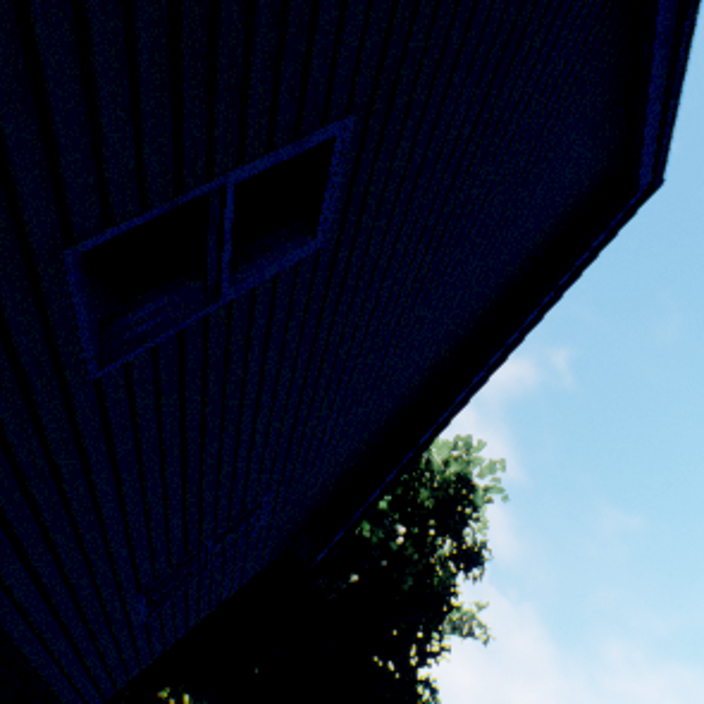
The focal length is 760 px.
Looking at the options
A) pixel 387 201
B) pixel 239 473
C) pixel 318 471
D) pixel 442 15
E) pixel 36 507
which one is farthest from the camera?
pixel 318 471

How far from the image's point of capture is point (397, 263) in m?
5.85

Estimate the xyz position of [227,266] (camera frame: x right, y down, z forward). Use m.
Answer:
(-0.63, -0.46, 4.08)

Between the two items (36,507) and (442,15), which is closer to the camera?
(442,15)

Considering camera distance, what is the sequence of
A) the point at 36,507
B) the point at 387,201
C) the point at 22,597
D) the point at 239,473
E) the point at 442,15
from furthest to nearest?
the point at 239,473 > the point at 22,597 > the point at 387,201 > the point at 36,507 > the point at 442,15

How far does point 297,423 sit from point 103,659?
340 cm

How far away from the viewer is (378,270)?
18.6 feet

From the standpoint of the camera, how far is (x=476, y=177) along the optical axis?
571 cm

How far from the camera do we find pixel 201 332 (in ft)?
14.6

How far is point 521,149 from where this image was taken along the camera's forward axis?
5955 mm

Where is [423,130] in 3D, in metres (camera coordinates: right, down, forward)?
(0.44, -1.34, 4.53)

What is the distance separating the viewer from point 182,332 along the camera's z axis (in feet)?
14.1

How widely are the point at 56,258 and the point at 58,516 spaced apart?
2313 mm

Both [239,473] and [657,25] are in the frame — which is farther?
[239,473]

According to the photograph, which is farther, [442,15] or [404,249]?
[404,249]

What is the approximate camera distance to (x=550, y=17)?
4.62m

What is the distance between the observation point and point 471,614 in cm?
5168

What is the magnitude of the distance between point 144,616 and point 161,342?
15.7 ft

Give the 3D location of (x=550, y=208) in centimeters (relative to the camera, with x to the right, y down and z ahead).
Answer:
(212, -152, 788)

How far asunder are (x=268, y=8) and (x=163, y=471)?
355 cm

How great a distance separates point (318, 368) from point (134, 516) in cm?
177

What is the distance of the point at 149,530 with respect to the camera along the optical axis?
20.6ft

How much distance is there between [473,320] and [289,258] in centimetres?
493
